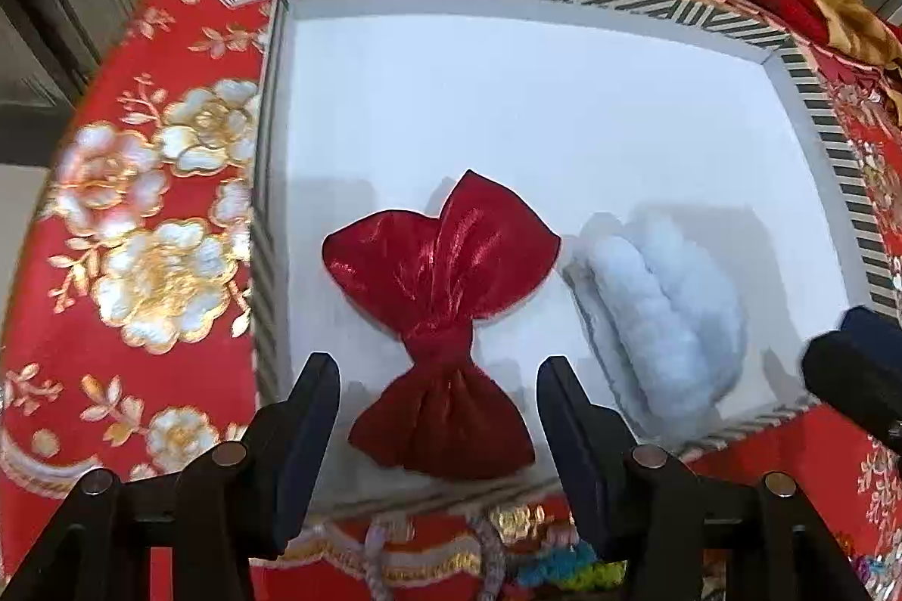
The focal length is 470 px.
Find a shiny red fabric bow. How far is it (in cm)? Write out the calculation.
Location: (427, 276)
Edge pixels: (413, 470), (446, 200)
Span in the image = sqrt((446 - 413)**2 + (470 - 200)**2) = 272 px
Physical span ~ 9.3 cm
Distance from the camera = focal length * physical span / span in the image = 470 * 9.3 / 272 = 16.1 cm
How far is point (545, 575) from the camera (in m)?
0.139
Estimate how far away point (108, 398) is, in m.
0.148
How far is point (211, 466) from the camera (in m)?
0.072
